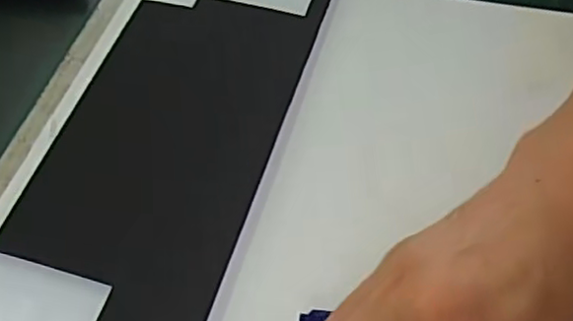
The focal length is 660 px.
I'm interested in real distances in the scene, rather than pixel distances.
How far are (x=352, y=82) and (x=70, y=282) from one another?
22.2 centimetres

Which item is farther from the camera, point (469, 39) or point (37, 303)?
point (469, 39)

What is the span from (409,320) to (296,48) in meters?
0.270

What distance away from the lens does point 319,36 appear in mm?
470

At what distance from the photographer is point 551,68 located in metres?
0.448

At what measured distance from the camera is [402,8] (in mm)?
485

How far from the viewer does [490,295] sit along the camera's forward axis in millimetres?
257

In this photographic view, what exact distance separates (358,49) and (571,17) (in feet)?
0.501

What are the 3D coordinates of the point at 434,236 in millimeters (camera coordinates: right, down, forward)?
(62, 32, 285)

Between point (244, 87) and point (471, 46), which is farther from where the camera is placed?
point (244, 87)

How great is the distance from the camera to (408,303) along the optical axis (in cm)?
26.6

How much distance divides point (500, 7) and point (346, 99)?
139mm

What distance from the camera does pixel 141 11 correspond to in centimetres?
48.2

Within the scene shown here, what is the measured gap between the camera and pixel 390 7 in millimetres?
485

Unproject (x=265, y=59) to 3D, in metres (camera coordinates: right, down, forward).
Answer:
(-0.016, -0.077, 0.498)

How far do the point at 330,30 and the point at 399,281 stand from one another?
247 mm

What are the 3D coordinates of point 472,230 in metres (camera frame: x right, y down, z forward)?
(0.075, 0.028, 0.273)

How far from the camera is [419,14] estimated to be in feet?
1.583

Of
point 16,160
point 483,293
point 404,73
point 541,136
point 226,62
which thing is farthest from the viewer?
point 226,62

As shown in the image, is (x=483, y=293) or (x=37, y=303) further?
(x=37, y=303)

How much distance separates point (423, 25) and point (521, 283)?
264 millimetres

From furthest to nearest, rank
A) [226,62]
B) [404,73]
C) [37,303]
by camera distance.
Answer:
[226,62]
[404,73]
[37,303]

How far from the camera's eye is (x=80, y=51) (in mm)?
472
